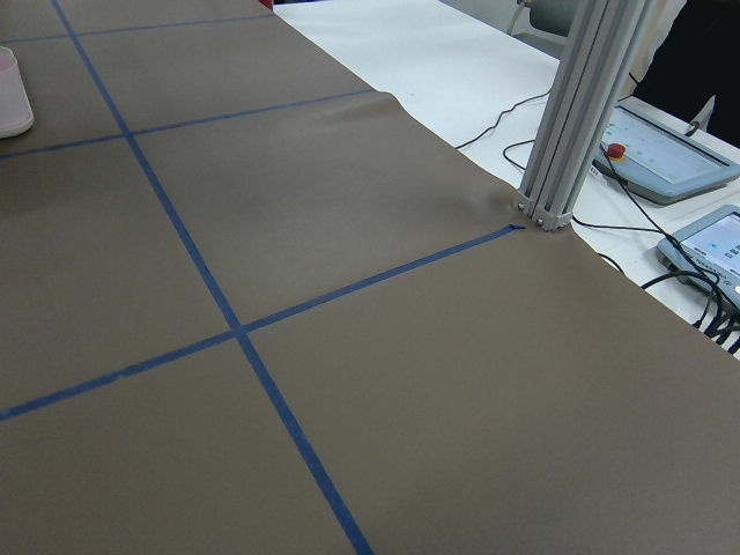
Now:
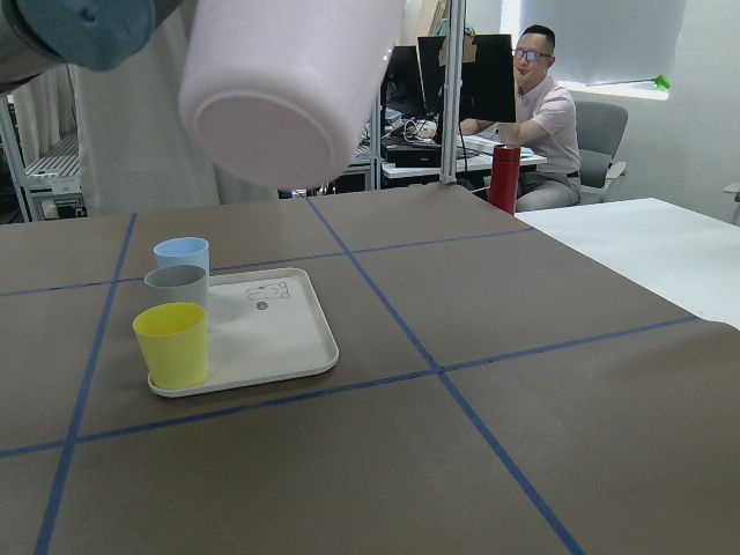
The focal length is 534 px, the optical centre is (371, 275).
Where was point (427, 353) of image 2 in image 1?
[122, 121]
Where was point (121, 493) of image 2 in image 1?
out of view
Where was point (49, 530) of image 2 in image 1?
out of view
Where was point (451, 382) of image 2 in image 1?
[137, 144]
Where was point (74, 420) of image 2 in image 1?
out of view
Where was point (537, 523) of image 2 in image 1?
[166, 229]
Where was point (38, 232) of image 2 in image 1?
out of view
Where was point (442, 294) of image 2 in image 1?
[157, 72]
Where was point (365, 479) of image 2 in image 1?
[32, 212]
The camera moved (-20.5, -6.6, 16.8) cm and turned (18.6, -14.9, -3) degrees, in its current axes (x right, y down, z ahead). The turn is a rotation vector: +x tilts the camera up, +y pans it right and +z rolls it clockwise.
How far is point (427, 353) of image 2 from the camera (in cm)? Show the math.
In image 1: (122, 121)
Lens distortion: small
Without the rotation = (122, 121) rotated by (-18.6, 14.9, 3) degrees = (286, 296)
Shift in x = 286 - 427 = -141 px
Pixels from centre = 286 - 371 = -85 px
Depth = (focal length × move right - pixels from centre × move ahead) / shift = (534 × (-20.5) - (-85) × 16.8) / (-141) = (-10947 - (-1428)) / (-141) = -9519 / (-141) = 67.5 cm
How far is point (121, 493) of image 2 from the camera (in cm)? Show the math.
In image 1: out of view, so can't triangulate
Estimated depth ≈ 47.1 cm
